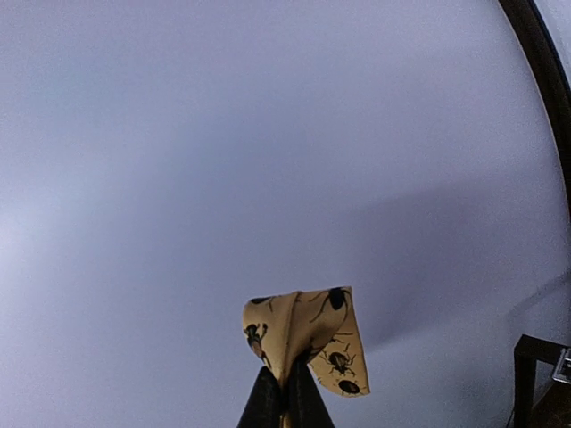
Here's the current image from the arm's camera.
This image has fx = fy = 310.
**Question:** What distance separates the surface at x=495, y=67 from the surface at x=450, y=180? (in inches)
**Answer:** 5.0

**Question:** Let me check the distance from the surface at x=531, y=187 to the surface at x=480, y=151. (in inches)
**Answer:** 3.9

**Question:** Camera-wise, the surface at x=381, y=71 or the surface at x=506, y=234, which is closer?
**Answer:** surface at x=381, y=71

